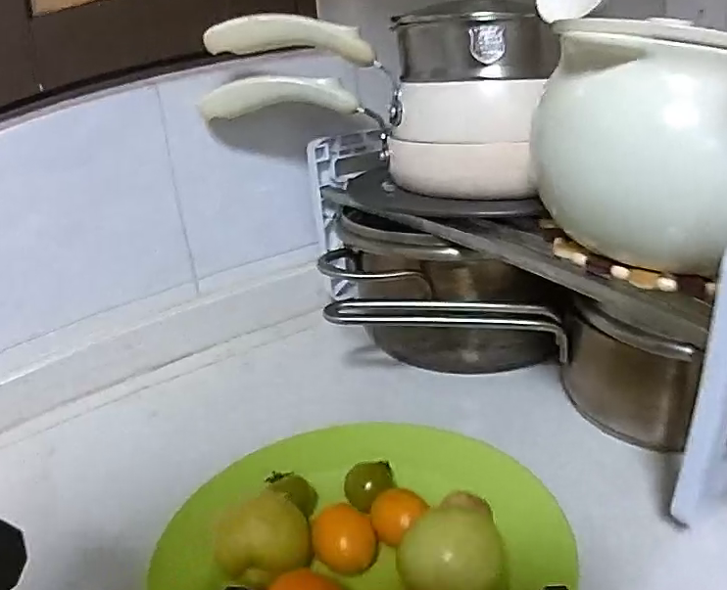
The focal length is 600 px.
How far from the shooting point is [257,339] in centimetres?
55.1

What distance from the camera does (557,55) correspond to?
39.4 centimetres

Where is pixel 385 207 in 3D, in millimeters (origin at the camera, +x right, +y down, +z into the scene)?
(15, -63, 435)

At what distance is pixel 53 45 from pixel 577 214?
1.520ft

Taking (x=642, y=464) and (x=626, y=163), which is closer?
(x=626, y=163)

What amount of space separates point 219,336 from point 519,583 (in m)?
0.372

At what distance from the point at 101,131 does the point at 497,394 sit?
0.380m

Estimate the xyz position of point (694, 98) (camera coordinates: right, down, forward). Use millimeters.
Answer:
(145, -97, 236)

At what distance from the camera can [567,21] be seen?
10.49 inches

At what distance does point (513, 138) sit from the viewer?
38.9 cm

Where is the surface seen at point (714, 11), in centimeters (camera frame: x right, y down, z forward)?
(25.4, -23.4, 36.9)

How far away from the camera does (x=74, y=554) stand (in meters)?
0.316

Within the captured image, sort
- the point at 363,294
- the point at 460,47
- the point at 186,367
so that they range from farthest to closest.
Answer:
the point at 186,367, the point at 363,294, the point at 460,47

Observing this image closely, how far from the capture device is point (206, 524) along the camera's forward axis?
0.310m

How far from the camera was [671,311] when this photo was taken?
0.854ft

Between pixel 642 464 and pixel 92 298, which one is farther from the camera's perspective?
pixel 92 298

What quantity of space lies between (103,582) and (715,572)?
1.121ft

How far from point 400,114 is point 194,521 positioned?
314mm

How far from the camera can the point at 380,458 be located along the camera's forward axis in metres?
0.354

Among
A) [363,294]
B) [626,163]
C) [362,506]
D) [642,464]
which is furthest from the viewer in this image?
[363,294]

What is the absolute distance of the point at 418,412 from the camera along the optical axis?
419 millimetres

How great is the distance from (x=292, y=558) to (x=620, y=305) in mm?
202

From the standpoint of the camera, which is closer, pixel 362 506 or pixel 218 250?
pixel 362 506
